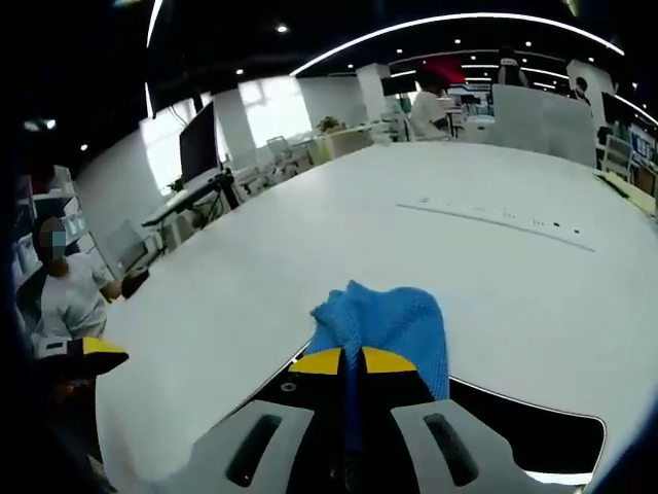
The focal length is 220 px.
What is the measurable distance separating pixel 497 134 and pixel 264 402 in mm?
939

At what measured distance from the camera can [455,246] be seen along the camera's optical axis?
7.96 inches

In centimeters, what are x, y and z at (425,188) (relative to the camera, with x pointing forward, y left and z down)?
(34.6, -14.6, -11.1)

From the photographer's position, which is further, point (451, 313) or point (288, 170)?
point (288, 170)

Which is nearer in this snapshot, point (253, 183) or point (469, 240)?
point (469, 240)

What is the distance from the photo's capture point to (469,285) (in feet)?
0.514

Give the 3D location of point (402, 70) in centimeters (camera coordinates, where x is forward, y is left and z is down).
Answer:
(441.7, -177.6, -526.3)

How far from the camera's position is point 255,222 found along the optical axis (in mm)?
410

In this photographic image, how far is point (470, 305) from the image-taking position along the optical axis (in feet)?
0.463

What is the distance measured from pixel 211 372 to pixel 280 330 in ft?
0.250

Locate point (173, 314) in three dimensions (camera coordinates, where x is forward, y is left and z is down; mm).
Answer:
(219, 227, 84)

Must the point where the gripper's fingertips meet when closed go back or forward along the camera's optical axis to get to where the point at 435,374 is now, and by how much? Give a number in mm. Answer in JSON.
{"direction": "back", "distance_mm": 38}

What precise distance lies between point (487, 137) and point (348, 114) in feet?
14.898

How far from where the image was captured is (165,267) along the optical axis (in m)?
0.370

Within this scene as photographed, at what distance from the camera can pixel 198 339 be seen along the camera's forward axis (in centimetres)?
17.5

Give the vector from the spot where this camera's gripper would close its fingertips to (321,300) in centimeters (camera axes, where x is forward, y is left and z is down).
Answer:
(6.2, 2.9, -1.3)

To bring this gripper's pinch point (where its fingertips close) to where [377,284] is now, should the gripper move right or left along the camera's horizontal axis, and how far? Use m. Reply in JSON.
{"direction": "right", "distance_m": 0.021}

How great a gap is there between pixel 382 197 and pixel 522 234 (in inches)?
9.09

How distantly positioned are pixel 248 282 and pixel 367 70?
21.545 ft

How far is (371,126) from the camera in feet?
10.606

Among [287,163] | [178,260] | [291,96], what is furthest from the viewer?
[291,96]

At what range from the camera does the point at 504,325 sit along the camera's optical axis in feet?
0.379

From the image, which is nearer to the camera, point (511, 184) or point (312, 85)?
point (511, 184)

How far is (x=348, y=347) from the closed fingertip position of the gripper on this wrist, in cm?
1.9

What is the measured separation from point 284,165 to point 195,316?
12.752ft

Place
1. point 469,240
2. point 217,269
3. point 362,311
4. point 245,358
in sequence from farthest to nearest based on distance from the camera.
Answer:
point 217,269 → point 469,240 → point 245,358 → point 362,311

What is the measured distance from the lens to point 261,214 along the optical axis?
44.3 centimetres
